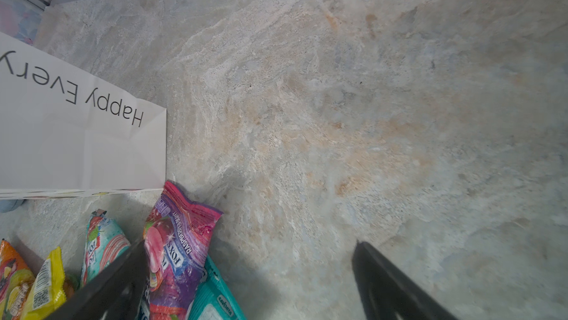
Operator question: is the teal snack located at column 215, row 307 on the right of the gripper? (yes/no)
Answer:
No.
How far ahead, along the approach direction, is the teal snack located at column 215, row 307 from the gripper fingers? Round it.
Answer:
2 in.
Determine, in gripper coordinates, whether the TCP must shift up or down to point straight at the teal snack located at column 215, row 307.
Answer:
Down.
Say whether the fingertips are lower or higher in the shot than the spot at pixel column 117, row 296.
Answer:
Higher.
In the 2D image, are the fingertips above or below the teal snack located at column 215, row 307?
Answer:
Above.
